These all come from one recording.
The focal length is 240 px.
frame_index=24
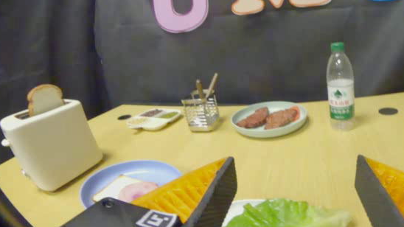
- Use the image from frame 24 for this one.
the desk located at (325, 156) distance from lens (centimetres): 41.5
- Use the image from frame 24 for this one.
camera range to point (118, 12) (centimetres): 103.2
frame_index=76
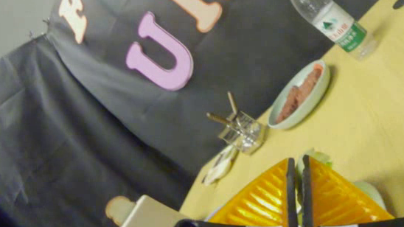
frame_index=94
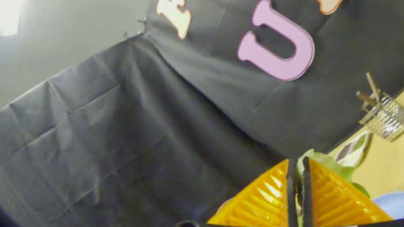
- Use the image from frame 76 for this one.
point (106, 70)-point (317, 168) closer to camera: point (317, 168)
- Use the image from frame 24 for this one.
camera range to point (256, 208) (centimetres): 30.3
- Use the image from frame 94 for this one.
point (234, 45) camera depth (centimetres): 102.6
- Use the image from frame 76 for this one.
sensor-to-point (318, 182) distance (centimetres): 10.9
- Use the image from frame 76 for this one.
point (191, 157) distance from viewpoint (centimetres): 120.1
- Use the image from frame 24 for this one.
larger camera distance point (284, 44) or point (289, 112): point (284, 44)
